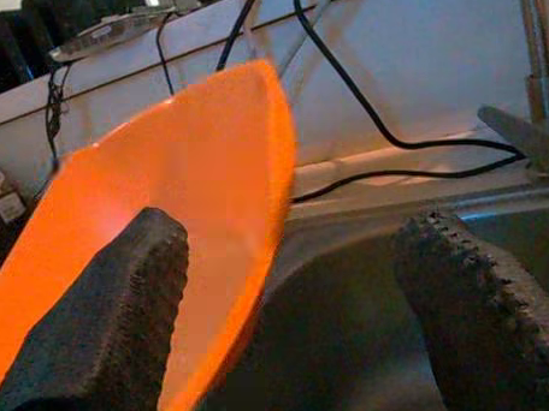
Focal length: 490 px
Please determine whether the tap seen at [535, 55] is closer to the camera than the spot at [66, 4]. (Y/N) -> Y.
